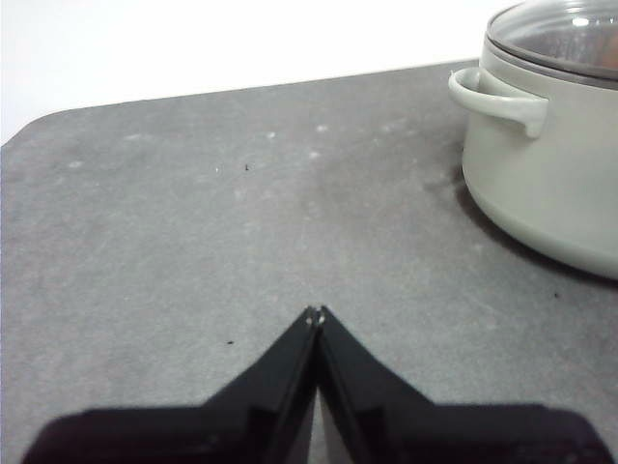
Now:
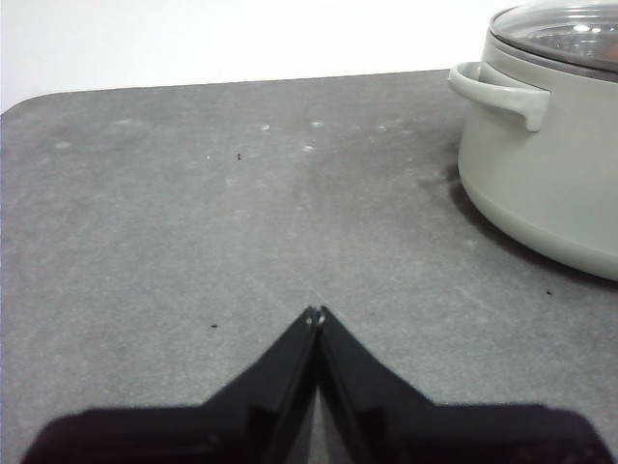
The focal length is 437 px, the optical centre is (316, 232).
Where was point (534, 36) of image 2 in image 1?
[533, 33]
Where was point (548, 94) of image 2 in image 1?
[547, 101]
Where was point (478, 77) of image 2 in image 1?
[477, 85]
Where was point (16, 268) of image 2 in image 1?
[39, 292]
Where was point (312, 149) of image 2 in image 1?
[318, 155]
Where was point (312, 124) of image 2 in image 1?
[317, 129]
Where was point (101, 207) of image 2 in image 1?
[116, 226]
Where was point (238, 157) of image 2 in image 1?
[246, 167]
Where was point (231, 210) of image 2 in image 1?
[241, 223]
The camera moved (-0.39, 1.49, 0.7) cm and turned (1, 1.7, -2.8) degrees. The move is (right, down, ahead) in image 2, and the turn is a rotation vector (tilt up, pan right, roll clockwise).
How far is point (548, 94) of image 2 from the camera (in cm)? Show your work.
Match in image 1: (547, 101)
Lens distortion: small
With the camera's turn undone = (547, 101) rotated by (-1, -1.7, 2.8) degrees = (535, 122)
Parallax in y = 122 − 94 = 28 px
Pixels from centre = 122 − 232 = -110 px
Depth = (focal length × move down − pixels from centre × move ahead) / parallax = (437 × 1.49 − (-110) × 0.7) / 28 = (651.13 − (-77)) / 28 = 728.13 / 28 = 26.0 cm
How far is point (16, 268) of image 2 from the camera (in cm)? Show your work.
Match in image 1: (39, 292)
Lens distortion: small
With the camera's turn undone = (39, 292) rotated by (-1, -1.7, 2.8) degrees = (17, 287)
Parallax in y = 287 − 268 = 19 px
Pixels from centre = 287 − 232 = 55 px
Depth = (focal length × move down − pixels from centre × move ahead) / parallax = (437 × 1.49 − 55 × 0.7) / 19 = (651.13 − 38.5) / 19 = 612.63 / 19 = 32.2 cm
